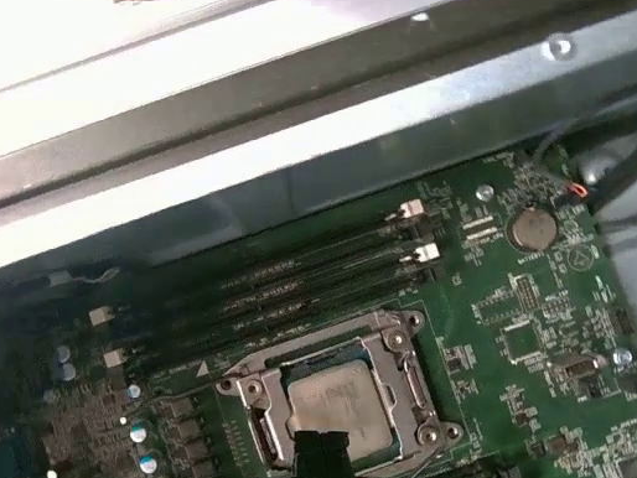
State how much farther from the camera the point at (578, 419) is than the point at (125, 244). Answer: approx. 50 mm
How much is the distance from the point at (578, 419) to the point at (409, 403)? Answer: approx. 82 mm
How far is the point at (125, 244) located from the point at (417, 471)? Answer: approx. 166 mm
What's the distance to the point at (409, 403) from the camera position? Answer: approx. 224 mm
